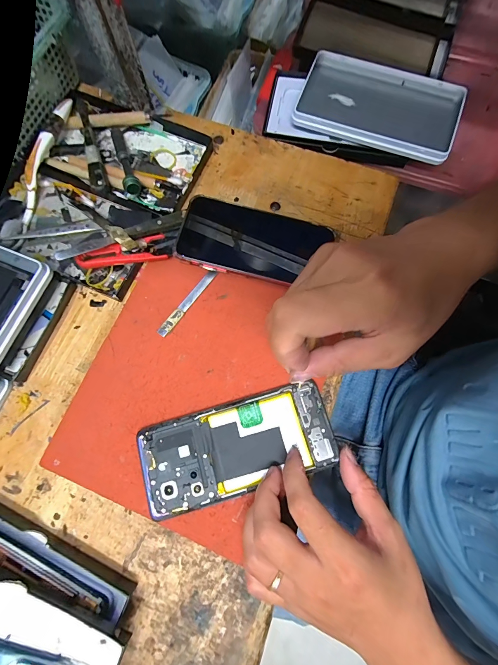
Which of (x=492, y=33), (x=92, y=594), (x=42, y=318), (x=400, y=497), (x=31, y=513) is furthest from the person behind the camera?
(x=492, y=33)

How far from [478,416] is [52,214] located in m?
0.452

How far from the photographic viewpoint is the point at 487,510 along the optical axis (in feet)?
0.773

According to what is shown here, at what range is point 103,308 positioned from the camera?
0.296 meters

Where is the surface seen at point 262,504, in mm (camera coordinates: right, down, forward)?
(9, 123, 215)

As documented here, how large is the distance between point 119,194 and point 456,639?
57.2cm

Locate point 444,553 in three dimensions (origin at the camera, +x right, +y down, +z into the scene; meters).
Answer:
(0.184, 0.208, 0.284)

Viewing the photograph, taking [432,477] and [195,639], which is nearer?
[195,639]

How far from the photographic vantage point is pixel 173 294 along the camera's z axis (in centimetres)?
29.4

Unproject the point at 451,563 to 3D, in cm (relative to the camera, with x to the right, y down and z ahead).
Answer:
(18.6, 21.1, 27.7)

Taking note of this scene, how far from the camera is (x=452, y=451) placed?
0.281m

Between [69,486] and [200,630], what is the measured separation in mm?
153

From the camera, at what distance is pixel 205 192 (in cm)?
32.6

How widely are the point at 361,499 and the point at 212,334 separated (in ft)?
0.595

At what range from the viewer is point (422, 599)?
0.205 meters

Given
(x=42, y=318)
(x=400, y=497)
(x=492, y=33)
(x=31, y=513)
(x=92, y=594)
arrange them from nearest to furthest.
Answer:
1. (x=92, y=594)
2. (x=31, y=513)
3. (x=42, y=318)
4. (x=400, y=497)
5. (x=492, y=33)

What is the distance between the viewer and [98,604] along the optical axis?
0.223 meters

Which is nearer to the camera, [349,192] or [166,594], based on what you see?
[166,594]

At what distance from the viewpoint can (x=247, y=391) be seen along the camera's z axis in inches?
10.72

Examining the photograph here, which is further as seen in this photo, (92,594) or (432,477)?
(432,477)

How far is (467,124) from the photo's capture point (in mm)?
380

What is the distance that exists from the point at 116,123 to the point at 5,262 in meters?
0.191

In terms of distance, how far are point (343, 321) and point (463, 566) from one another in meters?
0.282
